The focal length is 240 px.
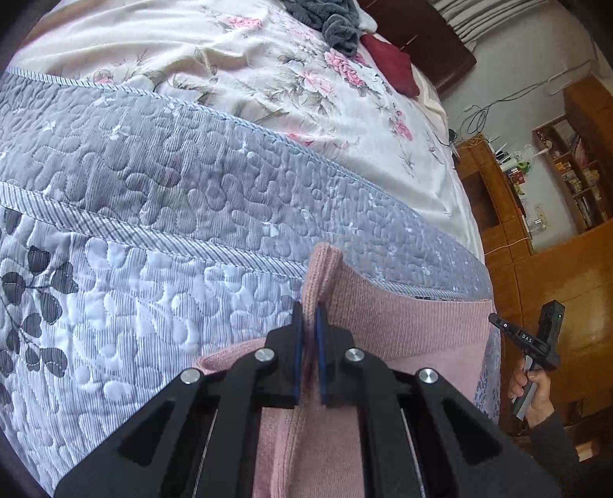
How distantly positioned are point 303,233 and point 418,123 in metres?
0.775

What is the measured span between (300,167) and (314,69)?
318 mm

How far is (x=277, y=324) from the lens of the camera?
215mm

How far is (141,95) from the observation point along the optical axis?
0.517 feet

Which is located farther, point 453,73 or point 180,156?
point 453,73

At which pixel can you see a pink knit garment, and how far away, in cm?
(403, 322), 21.1 cm

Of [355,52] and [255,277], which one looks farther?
[355,52]

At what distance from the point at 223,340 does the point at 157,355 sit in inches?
2.17

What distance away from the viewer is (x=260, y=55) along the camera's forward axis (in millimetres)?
311

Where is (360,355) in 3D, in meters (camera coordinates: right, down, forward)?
(0.018, 0.037, 0.075)

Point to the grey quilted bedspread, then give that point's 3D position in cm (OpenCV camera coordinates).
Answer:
(171,184), at (-11.1, -5.4, 17.1)

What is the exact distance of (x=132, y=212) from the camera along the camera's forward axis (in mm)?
145

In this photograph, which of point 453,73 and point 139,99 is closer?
point 139,99

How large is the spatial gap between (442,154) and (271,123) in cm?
83.5

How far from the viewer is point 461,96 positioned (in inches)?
52.34

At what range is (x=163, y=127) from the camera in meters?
0.168

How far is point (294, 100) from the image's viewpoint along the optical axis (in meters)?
0.332

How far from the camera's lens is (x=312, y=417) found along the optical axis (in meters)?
0.130

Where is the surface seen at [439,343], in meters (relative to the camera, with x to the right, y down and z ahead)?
(0.158, 0.112, 0.239)
